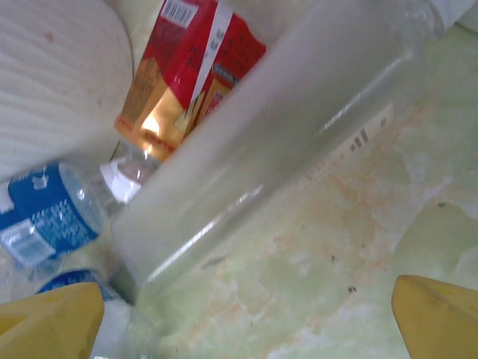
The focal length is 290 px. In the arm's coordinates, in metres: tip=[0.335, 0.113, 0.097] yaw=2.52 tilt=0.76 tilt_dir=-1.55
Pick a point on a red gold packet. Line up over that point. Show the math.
Red gold packet: at (187, 67)
Where the gripper would land: (319, 262)
Offset right in the image: about -0.047 m
Offset up in the image: about 0.105 m
Image right, in the arm's axes = (cos(yaw), sin(yaw)) = (cos(2.52), sin(2.52)) = (-0.813, 0.582)
Image up, in the arm's axes = (-sin(yaw), cos(yaw)) = (-0.582, -0.813)
Move = offset right * image right + offset up * image up = -0.047 * (-0.813, 0.582) + 0.105 * (-0.582, -0.813) = (-0.023, -0.113) m
Goal = tip + move = (0.335, 0.113) + (-0.023, -0.113) = (0.312, 0.000) m
Distance to move = sqrt((-0.023)^2 + (-0.113)^2) = 0.115 m
Lined up before moving (within 0.02 m)? 0.115 >= 0.02, so no
